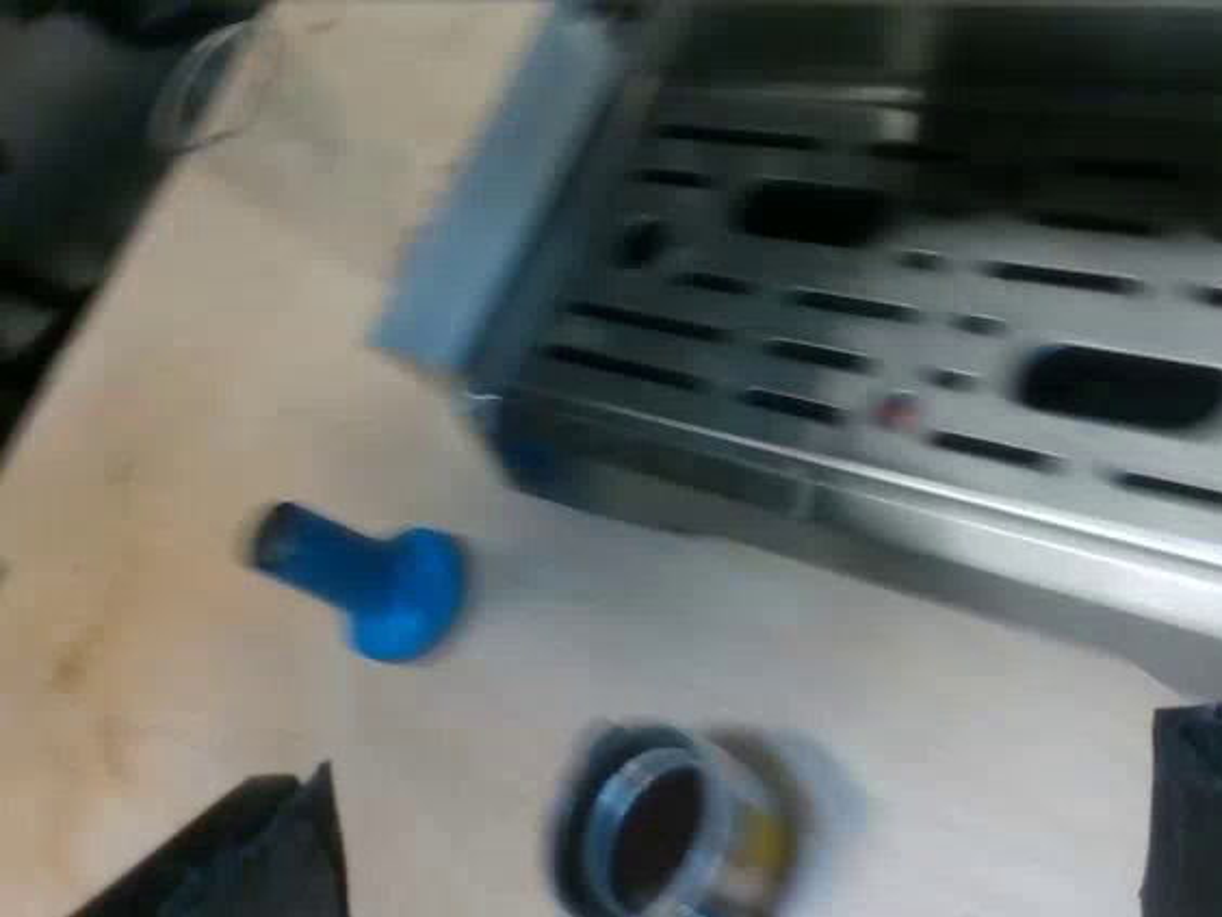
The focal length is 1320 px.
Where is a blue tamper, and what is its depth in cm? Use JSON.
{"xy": [369, 575], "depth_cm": 45.4}
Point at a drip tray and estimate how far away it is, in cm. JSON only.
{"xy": [1019, 280], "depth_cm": 33.6}
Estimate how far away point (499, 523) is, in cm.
47.7
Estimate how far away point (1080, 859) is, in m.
0.332
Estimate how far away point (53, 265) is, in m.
1.988
